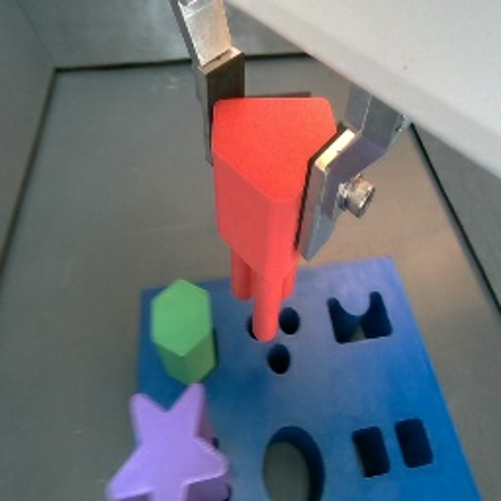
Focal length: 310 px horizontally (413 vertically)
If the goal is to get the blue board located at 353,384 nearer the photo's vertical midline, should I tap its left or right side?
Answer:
right
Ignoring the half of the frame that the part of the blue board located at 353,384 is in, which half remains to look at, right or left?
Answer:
left
